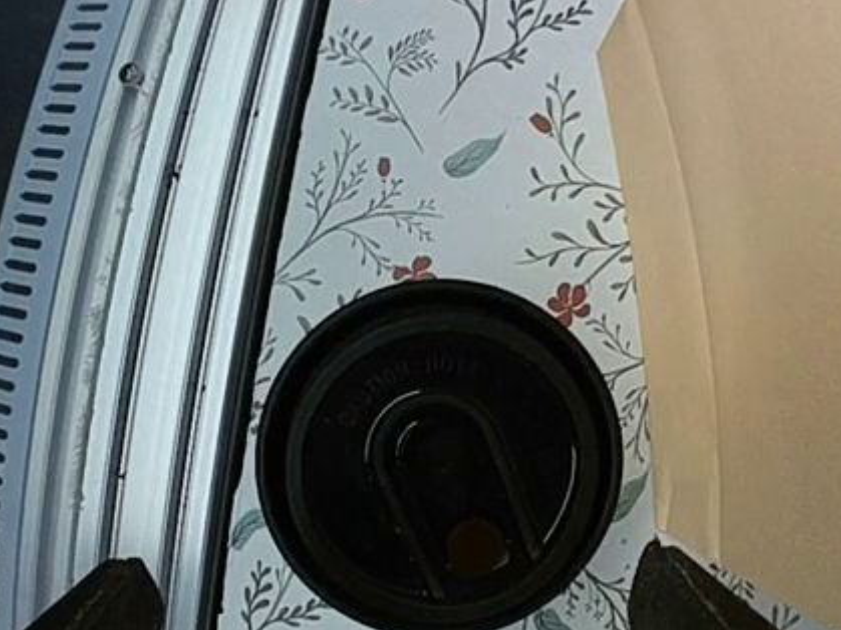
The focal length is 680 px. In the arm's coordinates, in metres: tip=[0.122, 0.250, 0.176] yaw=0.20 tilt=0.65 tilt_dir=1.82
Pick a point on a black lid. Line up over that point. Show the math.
Black lid: at (442, 446)
Where the gripper would land: (398, 530)
Gap right in the picture ≈ 0.011 m
Gap up in the picture ≈ 0.018 m
Picture right, in the arm's axes = (cos(yaw), sin(yaw)) = (cos(0.20), sin(0.20)) = (0.980, 0.199)
Picture up, in the arm's axes = (-sin(yaw), cos(yaw)) = (-0.199, 0.980)
Move = gap right * picture right + gap up * picture up = 0.011 * (0.980, 0.199) + 0.018 * (-0.199, 0.980) = (0.007, 0.020) m
Target = tip + move = (0.122, 0.250) + (0.007, 0.020) = (0.129, 0.270) m
Distance to move = sqrt(0.007^2 + 0.020^2) = 0.021 m
Lined up already (within 0.02 m)? 0.021 >= 0.02, so no
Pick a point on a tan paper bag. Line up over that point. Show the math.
Tan paper bag: at (811, 51)
Where the gripper would land: (398, 530)
Gap right in the picture ≈ 0.096 m
Gap up in the picture ≈ 0.098 m
Picture right, in the arm's axes = (cos(yaw), sin(yaw)) = (cos(0.20), sin(0.20)) = (0.980, 0.199)
Picture up, in the arm's axes = (-sin(yaw), cos(yaw)) = (-0.199, 0.980)
Move = gap right * picture right + gap up * picture up = 0.096 * (0.980, 0.199) + 0.098 * (-0.199, 0.980) = (0.075, 0.115) m
Target = tip + move = (0.122, 0.250) + (0.075, 0.115) = (0.197, 0.365) m
Distance to move = sqrt(0.075^2 + 0.115^2) = 0.137 m
Lined up already (within 0.02 m)? 0.137 >= 0.02, so no
